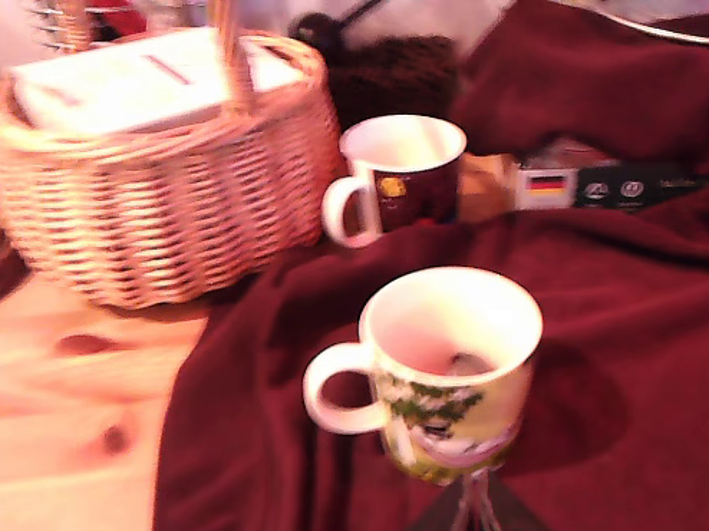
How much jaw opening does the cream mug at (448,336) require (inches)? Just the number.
3.4
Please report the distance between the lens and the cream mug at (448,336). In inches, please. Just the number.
13.8
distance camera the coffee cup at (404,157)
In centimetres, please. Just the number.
47.9
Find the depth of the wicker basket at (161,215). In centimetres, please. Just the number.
37.6
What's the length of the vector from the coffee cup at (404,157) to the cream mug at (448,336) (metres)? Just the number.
0.190
